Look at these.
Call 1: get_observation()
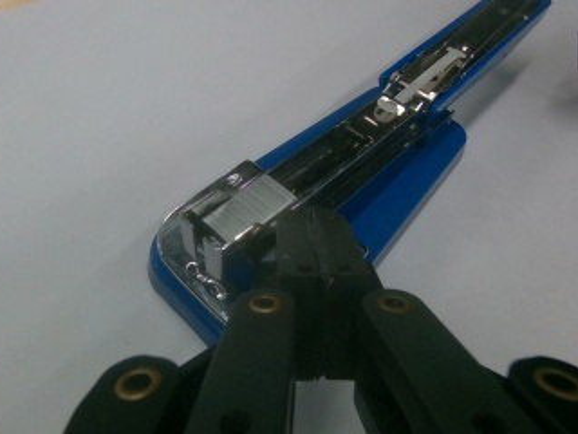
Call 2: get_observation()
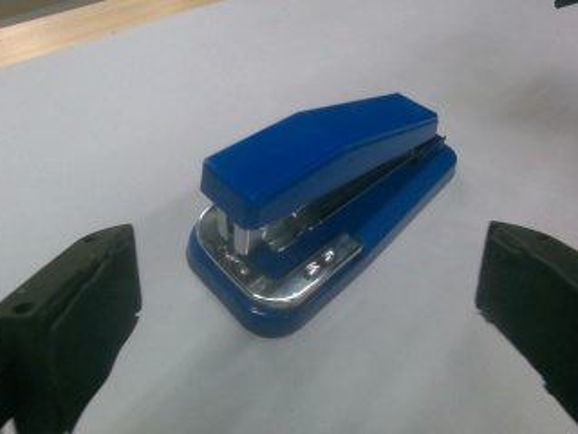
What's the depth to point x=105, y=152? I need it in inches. 8 inches.
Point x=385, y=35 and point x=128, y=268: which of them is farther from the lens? Point x=385, y=35.
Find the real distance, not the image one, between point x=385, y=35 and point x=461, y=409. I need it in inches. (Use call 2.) 10 inches.
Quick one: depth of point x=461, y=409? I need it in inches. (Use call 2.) 5 inches.
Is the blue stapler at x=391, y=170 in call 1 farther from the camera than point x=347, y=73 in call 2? No.
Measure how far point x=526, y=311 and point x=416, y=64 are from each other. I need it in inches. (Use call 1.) 4 inches.
